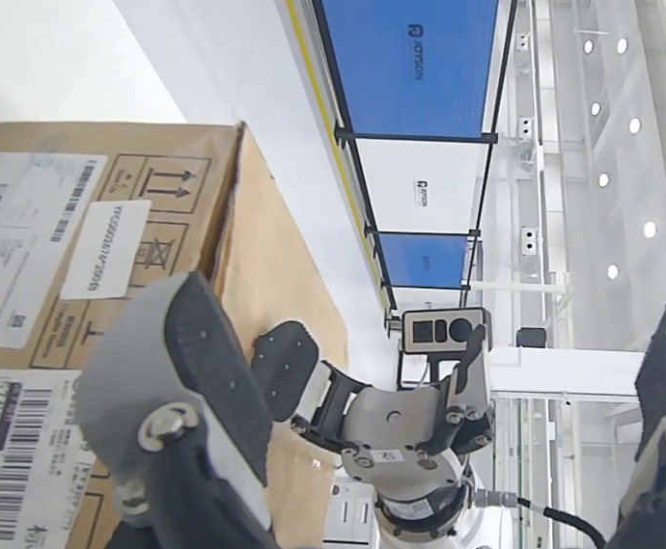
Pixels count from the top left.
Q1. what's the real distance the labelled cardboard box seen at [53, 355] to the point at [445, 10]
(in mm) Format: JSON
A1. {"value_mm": 2649}

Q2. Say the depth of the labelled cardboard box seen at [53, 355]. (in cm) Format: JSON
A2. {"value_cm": 22.0}

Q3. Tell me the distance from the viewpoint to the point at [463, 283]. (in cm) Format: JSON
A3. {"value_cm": 517.2}

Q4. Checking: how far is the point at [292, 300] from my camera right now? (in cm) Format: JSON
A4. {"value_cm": 33.5}

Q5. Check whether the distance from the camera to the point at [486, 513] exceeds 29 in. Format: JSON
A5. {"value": false}

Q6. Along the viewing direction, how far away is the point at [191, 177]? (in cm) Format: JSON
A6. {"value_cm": 24.6}

